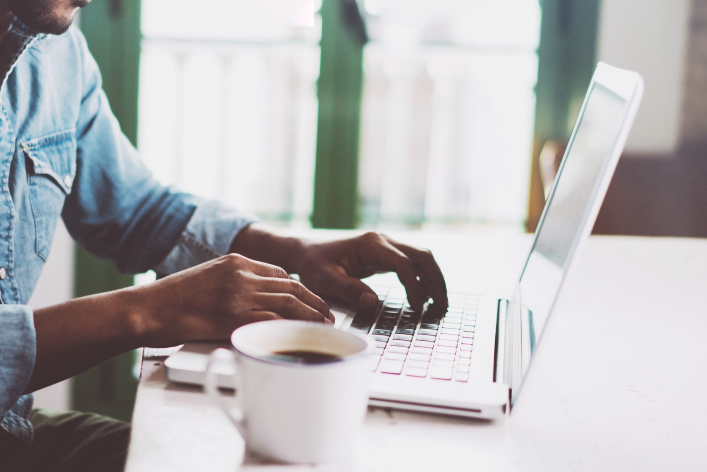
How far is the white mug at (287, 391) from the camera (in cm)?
47.0
